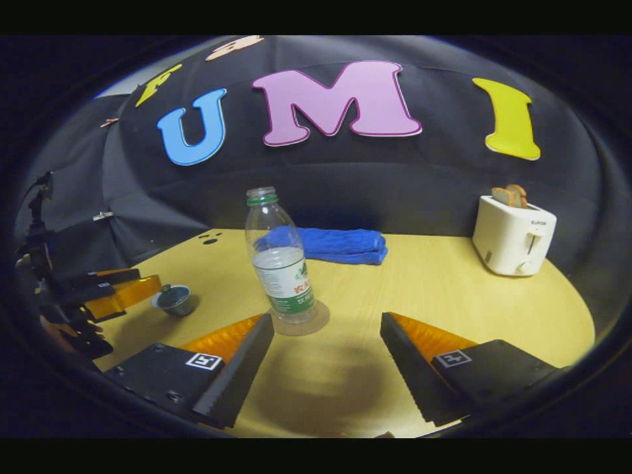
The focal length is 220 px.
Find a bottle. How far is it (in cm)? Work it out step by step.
Position in the image: (282, 266)
Edges: (252, 264), (303, 249)
Size in the image = √((303 - 252)² + (264 - 249)²) = 53 px
Real size ≈ 6.5 cm
Depth = focal length × real size / size in the image = 220 × 6.5 / 53 = 27.0 cm
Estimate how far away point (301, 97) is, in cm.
41.7
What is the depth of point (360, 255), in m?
0.474
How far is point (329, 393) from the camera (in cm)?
18.9
